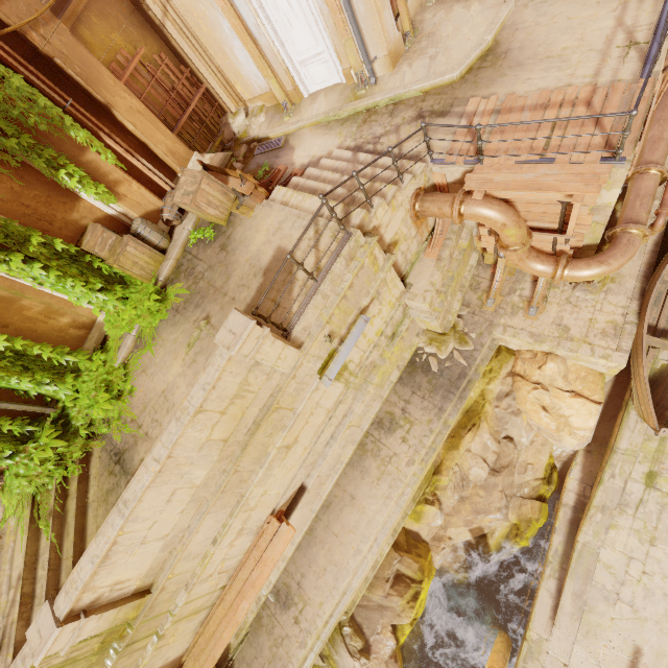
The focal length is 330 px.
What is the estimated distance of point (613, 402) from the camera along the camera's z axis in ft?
29.2

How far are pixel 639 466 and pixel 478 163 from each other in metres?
8.10

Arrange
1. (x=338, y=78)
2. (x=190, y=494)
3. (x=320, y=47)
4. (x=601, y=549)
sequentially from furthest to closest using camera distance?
1. (x=338, y=78)
2. (x=320, y=47)
3. (x=601, y=549)
4. (x=190, y=494)

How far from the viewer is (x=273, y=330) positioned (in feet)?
21.0

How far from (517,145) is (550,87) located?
150 centimetres

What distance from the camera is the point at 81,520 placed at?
695 centimetres

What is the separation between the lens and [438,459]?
9719 millimetres

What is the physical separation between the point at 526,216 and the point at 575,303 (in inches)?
103

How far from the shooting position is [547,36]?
7270 mm

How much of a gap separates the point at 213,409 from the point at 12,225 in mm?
5570

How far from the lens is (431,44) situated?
853 centimetres

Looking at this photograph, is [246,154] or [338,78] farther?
[246,154]

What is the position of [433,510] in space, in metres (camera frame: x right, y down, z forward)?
(2.89, 5.13, 9.69)

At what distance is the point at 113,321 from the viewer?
836 cm

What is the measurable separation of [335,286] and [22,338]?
7065 mm

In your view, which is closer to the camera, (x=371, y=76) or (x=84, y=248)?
(x=84, y=248)

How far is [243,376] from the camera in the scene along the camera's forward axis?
221 inches

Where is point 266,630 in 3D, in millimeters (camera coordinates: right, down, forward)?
(-1819, 8022, 9023)

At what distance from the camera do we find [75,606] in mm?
5039

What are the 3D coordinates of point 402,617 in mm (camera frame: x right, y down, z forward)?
(1877, 7782, 9172)

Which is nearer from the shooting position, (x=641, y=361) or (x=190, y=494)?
(x=190, y=494)

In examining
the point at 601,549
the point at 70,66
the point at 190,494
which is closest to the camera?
the point at 190,494

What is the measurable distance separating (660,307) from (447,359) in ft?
16.9
